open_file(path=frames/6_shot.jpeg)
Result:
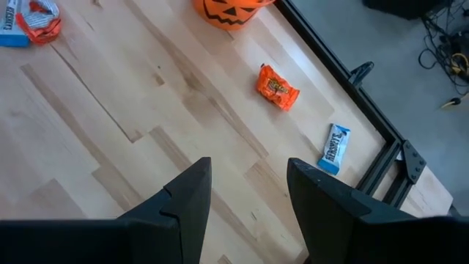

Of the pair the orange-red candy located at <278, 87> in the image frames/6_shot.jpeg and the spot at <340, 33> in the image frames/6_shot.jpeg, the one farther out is the spot at <340, 33> in the image frames/6_shot.jpeg.
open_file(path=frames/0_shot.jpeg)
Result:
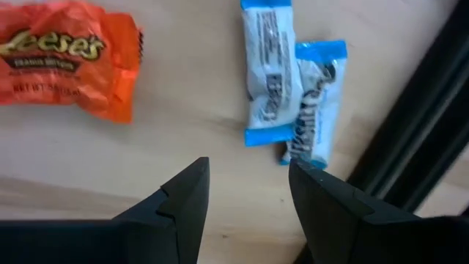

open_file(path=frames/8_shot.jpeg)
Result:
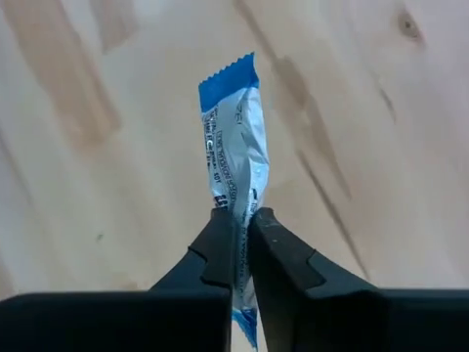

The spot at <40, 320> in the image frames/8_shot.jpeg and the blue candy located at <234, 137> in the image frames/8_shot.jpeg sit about 3.2 in from each other.
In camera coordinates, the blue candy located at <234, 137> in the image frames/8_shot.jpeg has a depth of 4.2 in.
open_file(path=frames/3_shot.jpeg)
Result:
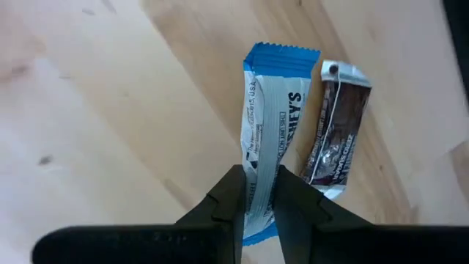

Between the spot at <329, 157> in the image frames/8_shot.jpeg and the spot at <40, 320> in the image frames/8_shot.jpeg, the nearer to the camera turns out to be the spot at <40, 320> in the image frames/8_shot.jpeg.
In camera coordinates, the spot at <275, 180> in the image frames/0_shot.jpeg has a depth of 7.2 in.
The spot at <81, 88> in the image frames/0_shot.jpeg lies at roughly 4.4 in from the camera.
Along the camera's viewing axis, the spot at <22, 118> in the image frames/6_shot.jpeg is 10.6 in out.
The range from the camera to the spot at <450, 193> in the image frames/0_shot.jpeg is 9.6 in.
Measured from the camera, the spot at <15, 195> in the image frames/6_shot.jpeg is 9.9 in away.
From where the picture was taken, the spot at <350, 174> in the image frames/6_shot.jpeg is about 16.0 in away.
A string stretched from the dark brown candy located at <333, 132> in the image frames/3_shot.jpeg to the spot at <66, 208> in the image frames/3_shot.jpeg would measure 5.8 in.
